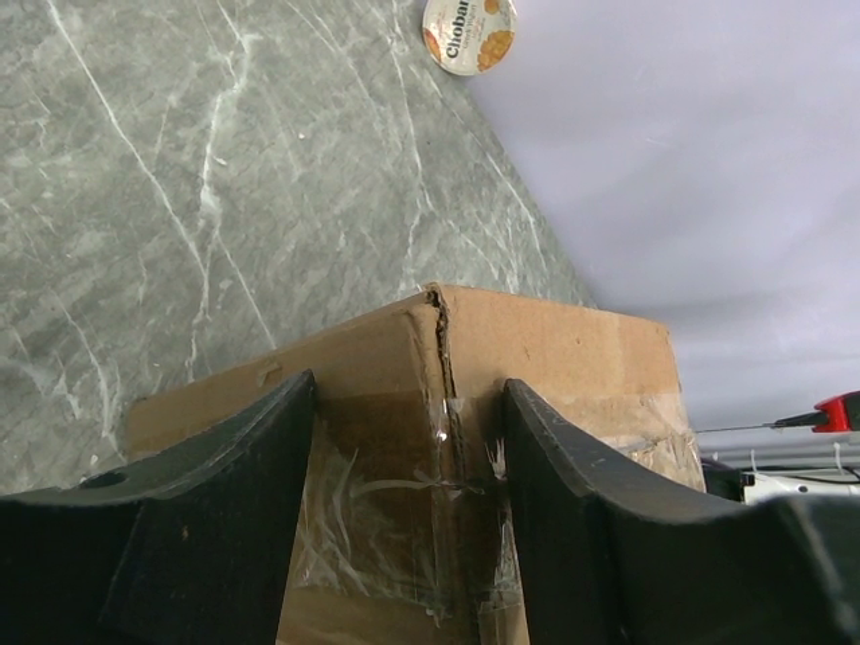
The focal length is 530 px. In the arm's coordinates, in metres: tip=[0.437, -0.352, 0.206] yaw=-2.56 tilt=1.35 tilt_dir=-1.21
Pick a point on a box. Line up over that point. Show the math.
Box: pixel (405, 558)
Spot straight below the gripper: (407, 388)
Error right in the image ≈ -0.007 m
Error up in the image ≈ -0.043 m
Image right, in the arm's axes = (cos(yaw), sin(yaw)) = (cos(-2.56), sin(-2.56)) = (-0.836, -0.549)
Image up, in the arm's axes = (-sin(yaw), cos(yaw)) = (0.549, -0.836)
Move = error right × image right + error up × image up = -0.007 × (-0.836, -0.549) + (-0.043) × (0.549, -0.836) = (-0.018, 0.040) m
New position = tip + move = (0.437, -0.352) + (-0.018, 0.040) = (0.419, -0.312) m
Length of the move = √((-0.018)² + 0.040²) = 0.044 m
Lined up before moving (within 0.02 m)? 0.044 ≥ 0.02, so no
